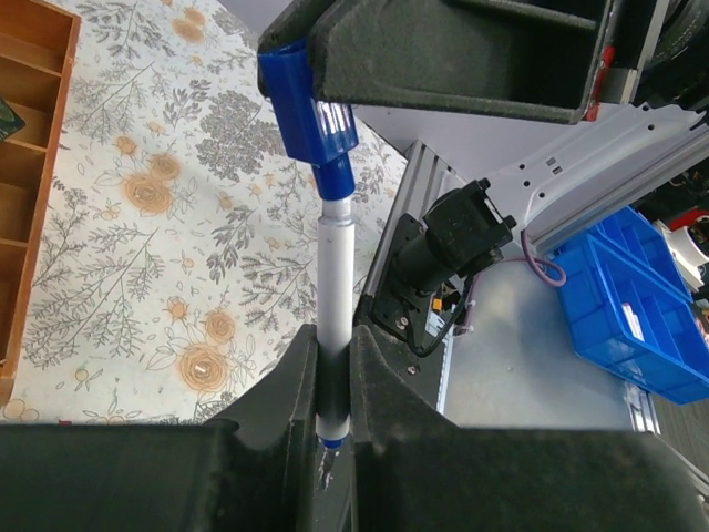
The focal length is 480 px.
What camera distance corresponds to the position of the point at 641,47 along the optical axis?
0.132m

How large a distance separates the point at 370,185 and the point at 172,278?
335 mm

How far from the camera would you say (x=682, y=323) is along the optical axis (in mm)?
927

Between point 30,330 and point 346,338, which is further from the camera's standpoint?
point 30,330

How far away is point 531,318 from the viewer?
2.414ft

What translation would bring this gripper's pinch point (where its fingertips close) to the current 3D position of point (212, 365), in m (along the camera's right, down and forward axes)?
(-0.110, 0.060, 0.235)

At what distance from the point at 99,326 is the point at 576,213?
74.5cm

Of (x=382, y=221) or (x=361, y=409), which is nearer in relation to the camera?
(x=361, y=409)

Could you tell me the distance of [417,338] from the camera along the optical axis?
0.534 metres

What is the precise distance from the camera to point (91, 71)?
46.5 centimetres

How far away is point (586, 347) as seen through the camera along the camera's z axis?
2.458 feet

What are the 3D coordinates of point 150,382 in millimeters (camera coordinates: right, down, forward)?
(-152, 87, 347)

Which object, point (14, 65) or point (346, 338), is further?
point (14, 65)

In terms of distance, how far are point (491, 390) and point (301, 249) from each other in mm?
289

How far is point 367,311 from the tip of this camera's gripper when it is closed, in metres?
0.373

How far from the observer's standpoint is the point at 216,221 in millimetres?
463

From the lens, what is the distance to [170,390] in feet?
1.158

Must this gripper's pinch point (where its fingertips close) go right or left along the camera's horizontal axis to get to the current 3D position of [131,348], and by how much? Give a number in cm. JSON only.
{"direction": "left", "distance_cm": 16.1}

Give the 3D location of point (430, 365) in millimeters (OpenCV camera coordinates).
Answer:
(84, 111, 534)

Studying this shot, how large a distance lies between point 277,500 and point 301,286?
43.8 centimetres

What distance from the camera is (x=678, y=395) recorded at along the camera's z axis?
843 millimetres

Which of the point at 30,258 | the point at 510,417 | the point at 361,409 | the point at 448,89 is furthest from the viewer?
the point at 510,417

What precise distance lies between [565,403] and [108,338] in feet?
1.951

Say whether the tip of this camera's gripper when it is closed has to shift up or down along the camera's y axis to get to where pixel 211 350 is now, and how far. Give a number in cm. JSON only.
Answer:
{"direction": "down", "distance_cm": 4.9}

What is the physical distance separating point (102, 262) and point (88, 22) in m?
0.296

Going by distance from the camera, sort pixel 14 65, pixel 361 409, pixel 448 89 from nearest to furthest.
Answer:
pixel 361 409, pixel 448 89, pixel 14 65

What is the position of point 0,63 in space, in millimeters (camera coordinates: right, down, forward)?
(-275, -157, 361)
